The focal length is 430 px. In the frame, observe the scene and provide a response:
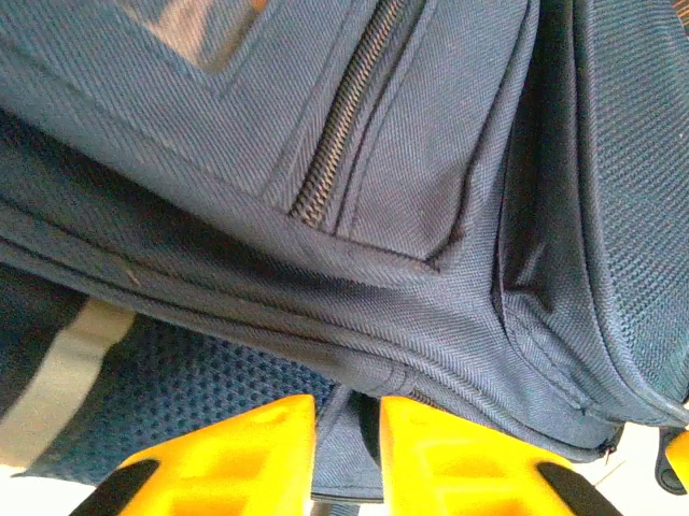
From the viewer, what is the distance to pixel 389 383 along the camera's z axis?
4.18 inches

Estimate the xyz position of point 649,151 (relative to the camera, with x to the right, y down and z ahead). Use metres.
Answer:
(0.102, -0.036, 0.140)

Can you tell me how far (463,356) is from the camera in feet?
0.400

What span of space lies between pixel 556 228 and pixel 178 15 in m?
0.119

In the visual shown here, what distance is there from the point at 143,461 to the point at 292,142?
0.217 feet

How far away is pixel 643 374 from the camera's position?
138 mm

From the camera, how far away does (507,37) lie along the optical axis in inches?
5.14

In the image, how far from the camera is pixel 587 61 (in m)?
0.129

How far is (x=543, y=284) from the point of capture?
5.41 inches

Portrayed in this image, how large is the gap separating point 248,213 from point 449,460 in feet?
0.192

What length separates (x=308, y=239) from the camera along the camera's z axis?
3.67 inches

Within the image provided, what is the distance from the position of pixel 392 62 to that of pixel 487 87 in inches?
1.50

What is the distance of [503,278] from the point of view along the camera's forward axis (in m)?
0.140

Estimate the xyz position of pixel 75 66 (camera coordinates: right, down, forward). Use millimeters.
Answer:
(-46, -34, 73)

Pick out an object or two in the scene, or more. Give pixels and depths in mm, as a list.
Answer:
- closed zip [339,129]: 101 mm

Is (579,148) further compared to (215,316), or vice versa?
(579,148)

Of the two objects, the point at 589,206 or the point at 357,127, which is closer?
the point at 357,127

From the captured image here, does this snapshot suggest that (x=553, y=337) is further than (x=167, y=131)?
Yes
